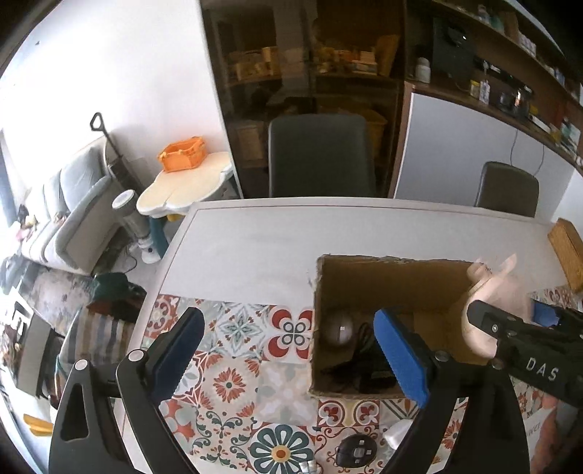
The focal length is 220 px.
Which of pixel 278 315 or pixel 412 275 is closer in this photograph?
pixel 412 275

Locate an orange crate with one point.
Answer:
(181, 154)

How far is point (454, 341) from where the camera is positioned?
26.2 cm

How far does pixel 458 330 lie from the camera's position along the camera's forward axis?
0.843ft

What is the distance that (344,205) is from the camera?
1.733ft

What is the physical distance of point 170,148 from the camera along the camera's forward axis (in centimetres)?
127.6

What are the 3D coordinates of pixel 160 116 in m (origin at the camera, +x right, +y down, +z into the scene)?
(-0.910, -0.923, 1.186)

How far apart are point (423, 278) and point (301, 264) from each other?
0.235m

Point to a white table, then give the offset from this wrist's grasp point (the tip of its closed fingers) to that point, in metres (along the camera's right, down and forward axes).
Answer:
[255, 248], offset (-0.070, -0.034, 0.335)

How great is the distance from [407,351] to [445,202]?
122.0 centimetres

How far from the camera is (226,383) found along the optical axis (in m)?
0.293

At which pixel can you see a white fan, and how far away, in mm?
(129, 215), 1181 mm

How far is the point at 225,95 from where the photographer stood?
0.839 metres

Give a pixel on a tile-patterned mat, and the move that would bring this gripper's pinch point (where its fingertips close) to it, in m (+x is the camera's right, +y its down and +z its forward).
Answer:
[233, 350], offset (-0.090, 0.132, 0.199)

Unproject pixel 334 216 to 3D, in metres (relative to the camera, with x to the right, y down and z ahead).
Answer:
(0.104, -0.073, 0.505)

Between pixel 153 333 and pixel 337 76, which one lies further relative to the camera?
pixel 337 76

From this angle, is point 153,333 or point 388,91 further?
point 388,91

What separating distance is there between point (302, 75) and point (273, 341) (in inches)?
39.97

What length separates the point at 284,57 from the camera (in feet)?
2.343

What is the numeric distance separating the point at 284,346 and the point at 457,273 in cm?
27.4

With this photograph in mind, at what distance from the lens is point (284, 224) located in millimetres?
503

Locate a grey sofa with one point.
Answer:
(69, 204)
